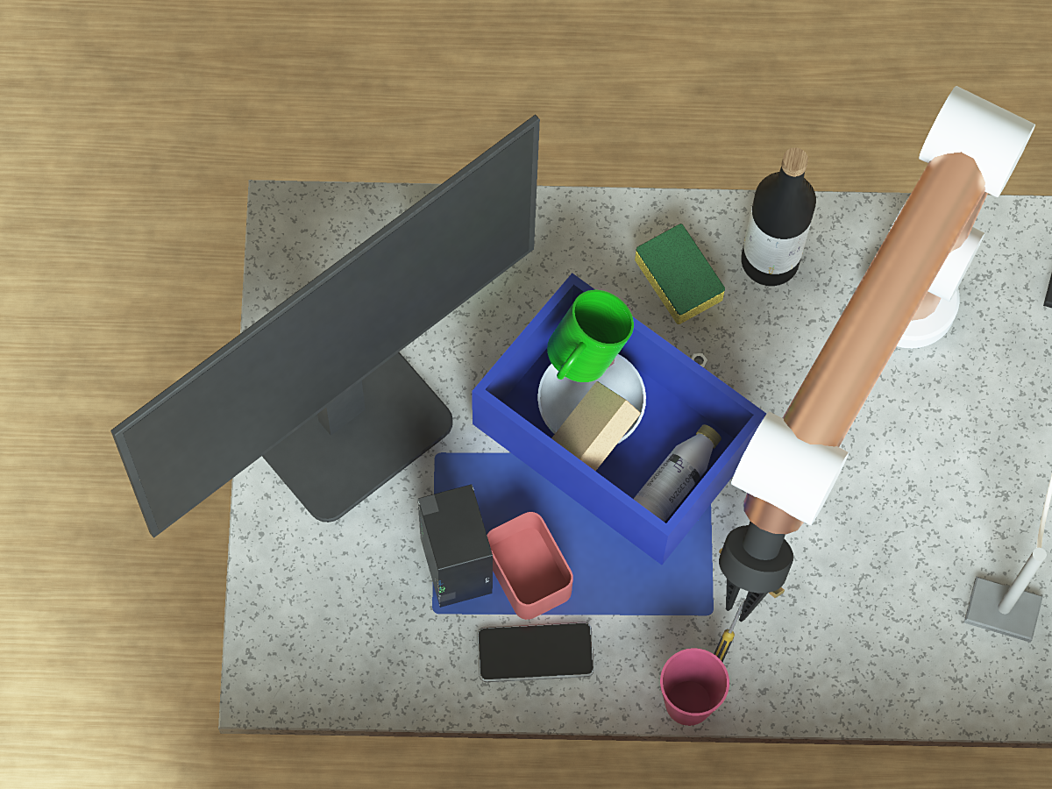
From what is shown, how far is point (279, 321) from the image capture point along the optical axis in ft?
9.648

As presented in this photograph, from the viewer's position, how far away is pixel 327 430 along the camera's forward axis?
3.401 m

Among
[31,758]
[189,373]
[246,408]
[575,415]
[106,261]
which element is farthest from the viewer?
[106,261]

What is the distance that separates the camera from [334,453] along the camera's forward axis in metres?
3.394

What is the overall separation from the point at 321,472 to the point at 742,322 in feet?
1.885

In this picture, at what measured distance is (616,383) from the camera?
342.5 centimetres

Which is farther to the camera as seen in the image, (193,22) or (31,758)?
(193,22)

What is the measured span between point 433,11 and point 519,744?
1.210 m

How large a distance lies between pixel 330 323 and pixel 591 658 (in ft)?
1.845

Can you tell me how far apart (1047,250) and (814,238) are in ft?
0.991

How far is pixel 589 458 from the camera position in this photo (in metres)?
3.297

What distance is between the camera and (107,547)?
4038mm

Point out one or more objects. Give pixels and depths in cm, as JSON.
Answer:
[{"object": "box", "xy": [456, 545], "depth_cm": 319.5}, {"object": "monitor", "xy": [338, 357], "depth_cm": 316.3}]

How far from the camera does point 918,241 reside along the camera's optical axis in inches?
121.63

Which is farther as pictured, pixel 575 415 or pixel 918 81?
pixel 918 81

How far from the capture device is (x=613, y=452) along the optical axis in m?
3.406

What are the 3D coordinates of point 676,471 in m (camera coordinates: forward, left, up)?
(3.348, -0.186, -0.095)

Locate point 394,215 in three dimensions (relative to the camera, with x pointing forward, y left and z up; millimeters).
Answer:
(3520, 172, 233)
